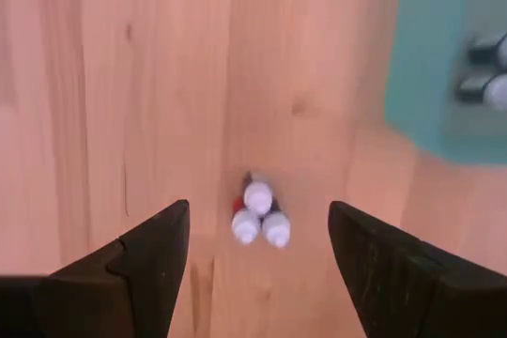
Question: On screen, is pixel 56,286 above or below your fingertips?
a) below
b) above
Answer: a

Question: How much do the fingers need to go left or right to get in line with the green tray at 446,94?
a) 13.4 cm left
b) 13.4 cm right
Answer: b

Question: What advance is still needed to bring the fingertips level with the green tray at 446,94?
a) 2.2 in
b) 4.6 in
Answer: b

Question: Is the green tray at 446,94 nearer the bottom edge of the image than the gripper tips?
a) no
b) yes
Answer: a

